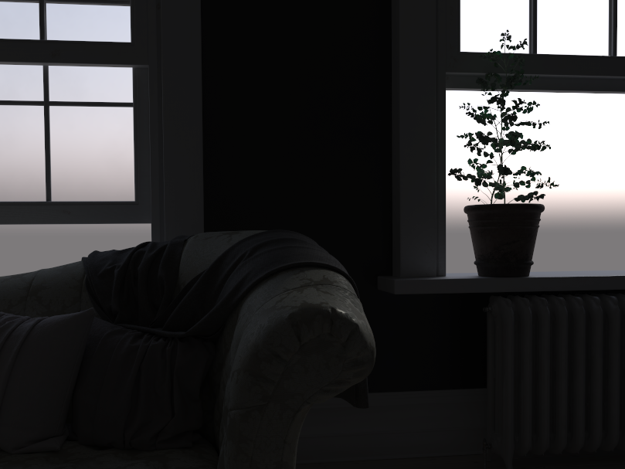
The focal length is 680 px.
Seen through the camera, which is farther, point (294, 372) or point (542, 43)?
point (542, 43)

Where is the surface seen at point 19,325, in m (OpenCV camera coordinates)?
(-0.97, 0.30, 2.22)

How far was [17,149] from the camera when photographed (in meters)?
3.11

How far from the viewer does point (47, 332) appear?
217 centimetres

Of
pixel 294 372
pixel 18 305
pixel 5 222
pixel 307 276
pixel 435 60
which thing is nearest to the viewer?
pixel 294 372

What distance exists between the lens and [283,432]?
1650 mm

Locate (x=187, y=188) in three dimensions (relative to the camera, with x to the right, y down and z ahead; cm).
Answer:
(-57, -21, 313)

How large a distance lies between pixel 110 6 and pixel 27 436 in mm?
1976

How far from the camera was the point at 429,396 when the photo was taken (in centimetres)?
345

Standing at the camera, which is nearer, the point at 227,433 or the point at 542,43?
the point at 227,433

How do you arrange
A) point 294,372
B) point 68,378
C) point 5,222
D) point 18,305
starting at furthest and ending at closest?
point 5,222 → point 18,305 → point 68,378 → point 294,372

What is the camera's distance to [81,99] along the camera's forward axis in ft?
10.4

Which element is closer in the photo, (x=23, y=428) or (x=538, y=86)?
(x=23, y=428)

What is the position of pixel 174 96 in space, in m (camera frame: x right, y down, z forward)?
(-0.63, -0.62, 3.13)

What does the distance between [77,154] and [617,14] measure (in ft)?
9.03

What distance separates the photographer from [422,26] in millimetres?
3322

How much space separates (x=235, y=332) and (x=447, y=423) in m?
1.85

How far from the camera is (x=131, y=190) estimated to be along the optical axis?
10.5 feet

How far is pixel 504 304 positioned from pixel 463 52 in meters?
1.23

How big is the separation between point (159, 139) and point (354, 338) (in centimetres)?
184

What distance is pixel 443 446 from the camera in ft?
11.3

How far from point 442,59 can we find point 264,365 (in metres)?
2.20

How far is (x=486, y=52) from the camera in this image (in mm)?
3410
